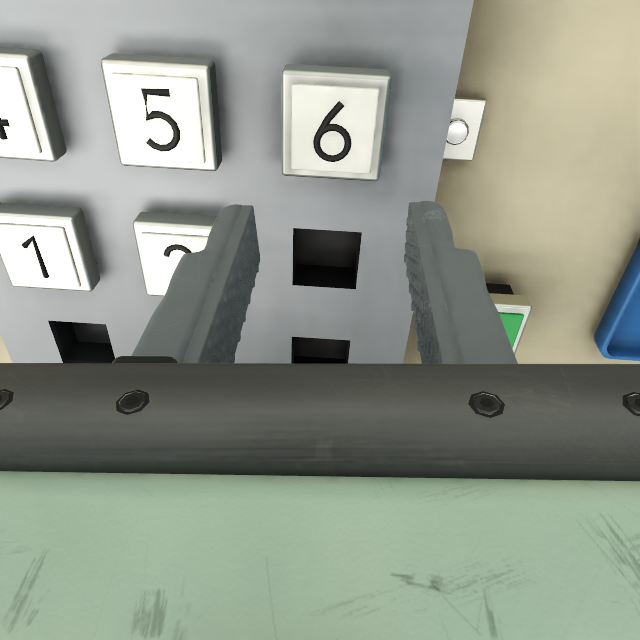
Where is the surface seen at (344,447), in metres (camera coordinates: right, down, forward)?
(0.003, 0.017, 0.066)

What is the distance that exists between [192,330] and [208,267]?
0.079 feet

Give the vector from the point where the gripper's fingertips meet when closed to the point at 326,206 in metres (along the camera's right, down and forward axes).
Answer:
(-0.001, -0.015, 0.032)

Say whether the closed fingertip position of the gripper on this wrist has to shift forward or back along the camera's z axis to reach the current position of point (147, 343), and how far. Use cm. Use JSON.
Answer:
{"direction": "back", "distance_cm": 5.7}

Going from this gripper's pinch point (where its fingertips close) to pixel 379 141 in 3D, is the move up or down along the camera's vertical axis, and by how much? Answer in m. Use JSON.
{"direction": "up", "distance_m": 0.031}

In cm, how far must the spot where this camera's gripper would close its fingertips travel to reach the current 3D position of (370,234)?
4.2

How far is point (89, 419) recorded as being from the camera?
0.072 meters

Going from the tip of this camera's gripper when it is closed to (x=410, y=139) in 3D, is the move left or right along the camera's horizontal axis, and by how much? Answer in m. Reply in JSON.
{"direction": "right", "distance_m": 0.028}

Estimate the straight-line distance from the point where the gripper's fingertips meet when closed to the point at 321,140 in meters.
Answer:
0.031

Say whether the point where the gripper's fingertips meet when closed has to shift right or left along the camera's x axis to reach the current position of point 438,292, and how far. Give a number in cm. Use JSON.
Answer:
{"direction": "right", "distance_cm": 2.3}

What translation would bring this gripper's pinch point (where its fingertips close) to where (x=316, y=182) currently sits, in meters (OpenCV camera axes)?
(-0.005, -0.023, 0.026)

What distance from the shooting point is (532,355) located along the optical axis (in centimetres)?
27.7

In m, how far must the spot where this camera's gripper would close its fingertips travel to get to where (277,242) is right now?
0.047

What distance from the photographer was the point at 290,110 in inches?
6.42

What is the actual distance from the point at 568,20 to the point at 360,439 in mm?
187

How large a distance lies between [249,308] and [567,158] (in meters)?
0.147

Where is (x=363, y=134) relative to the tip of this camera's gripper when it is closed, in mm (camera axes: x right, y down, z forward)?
(10, -32, 3)

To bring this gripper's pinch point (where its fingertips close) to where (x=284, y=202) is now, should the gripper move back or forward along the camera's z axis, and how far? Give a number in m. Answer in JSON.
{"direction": "forward", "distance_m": 0.032}

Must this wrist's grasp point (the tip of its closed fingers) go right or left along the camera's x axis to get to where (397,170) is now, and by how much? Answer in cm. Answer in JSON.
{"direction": "right", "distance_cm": 2.4}

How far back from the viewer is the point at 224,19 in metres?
0.157
